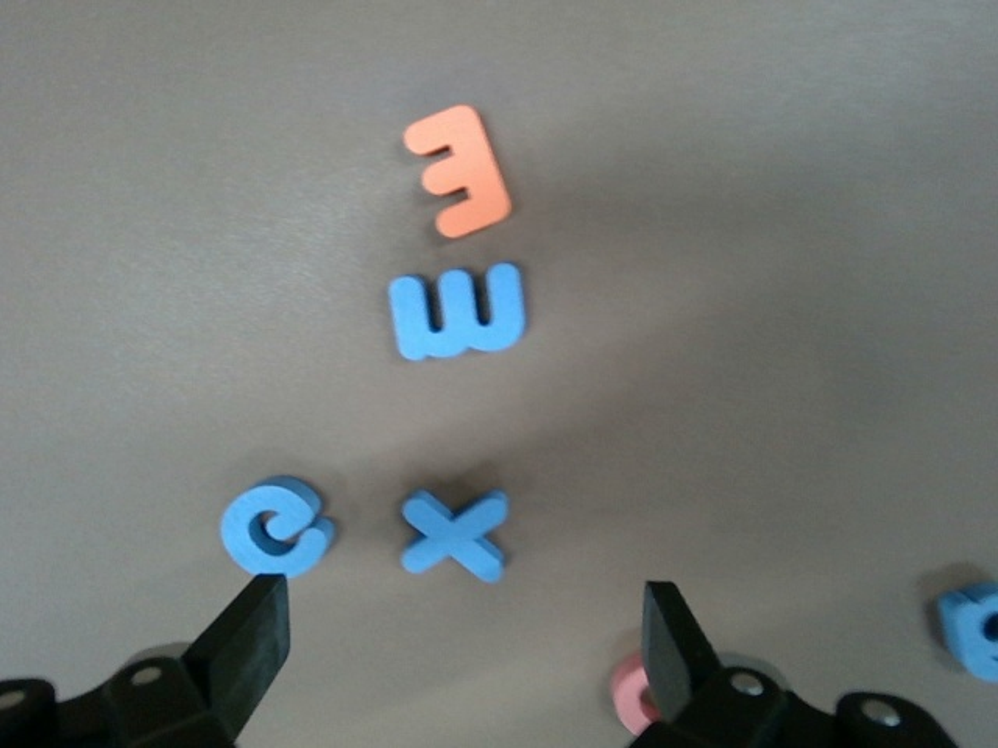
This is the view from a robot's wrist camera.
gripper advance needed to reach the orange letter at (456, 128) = 0.007 metres
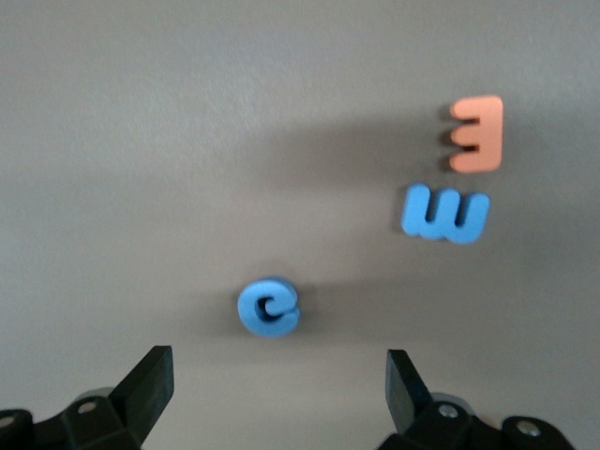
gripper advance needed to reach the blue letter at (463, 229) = 0.012 metres
